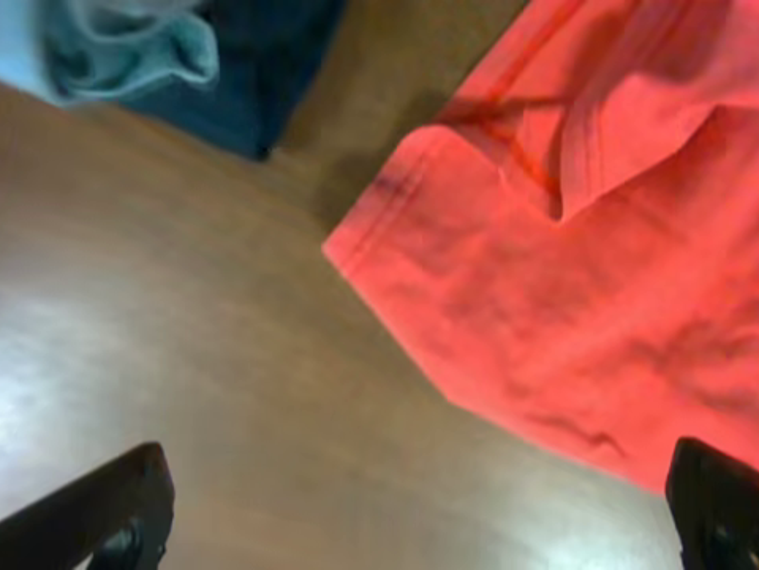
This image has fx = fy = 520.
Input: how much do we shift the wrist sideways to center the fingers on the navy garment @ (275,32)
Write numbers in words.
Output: Left six centimetres
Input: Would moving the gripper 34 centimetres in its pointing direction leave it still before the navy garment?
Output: No
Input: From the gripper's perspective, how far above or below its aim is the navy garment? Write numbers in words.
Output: Up seven centimetres
